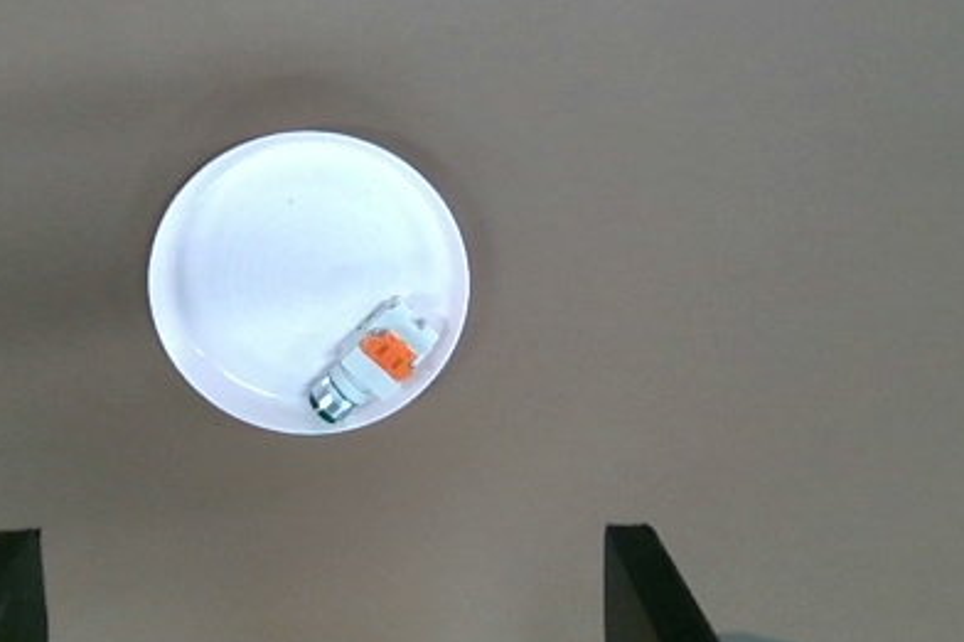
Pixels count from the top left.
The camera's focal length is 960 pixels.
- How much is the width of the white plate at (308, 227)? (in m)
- 0.184m.
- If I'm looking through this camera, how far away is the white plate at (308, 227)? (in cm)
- 55.3cm.
